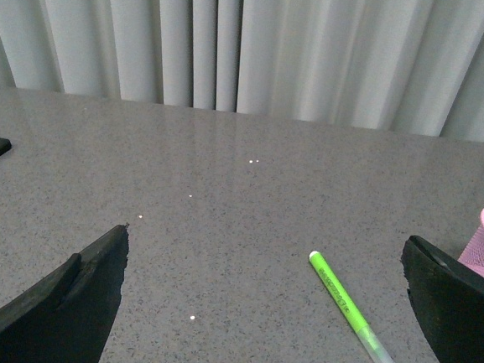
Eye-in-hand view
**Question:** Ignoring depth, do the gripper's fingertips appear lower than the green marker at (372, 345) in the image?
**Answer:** no

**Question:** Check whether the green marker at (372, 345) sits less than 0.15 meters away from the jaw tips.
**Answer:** no

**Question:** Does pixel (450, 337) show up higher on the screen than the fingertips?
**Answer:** no

